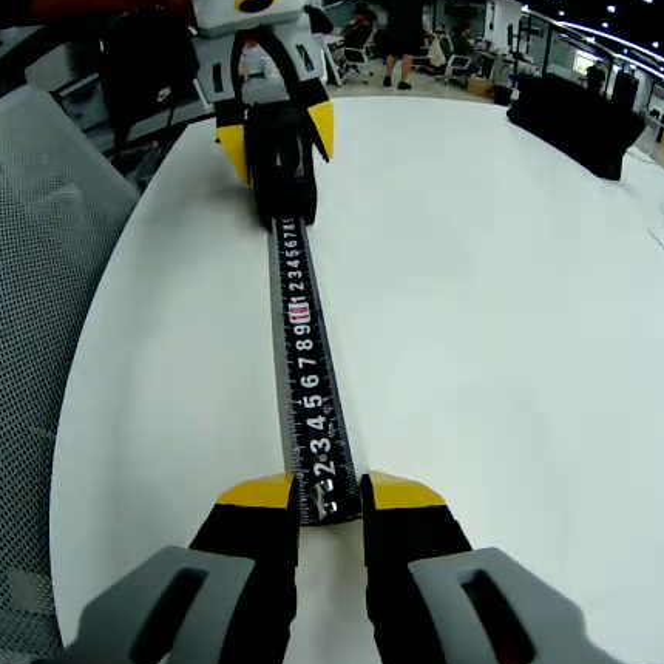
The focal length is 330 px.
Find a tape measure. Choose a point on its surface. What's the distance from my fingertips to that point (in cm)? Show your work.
Where the fingertips would meet: at (331, 471), depth ≈ 12.5 cm
Tape measure: at (306, 382), depth ≈ 14.4 cm
Forward = object depth − fingertip depth = 14.4 − 12.5 = 1.9 cm
Right of the fingertips ≈ -1.1 cm
Down from the fingertips ≈ -3.5 cm
Straight-line distance = √(forward² + right² + down²) = √(1.9² + (-1.1)² + (-3.5)²) = 4.1 cm
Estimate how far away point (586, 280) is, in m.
0.188
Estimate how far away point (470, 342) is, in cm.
16.4
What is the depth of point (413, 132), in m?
0.365
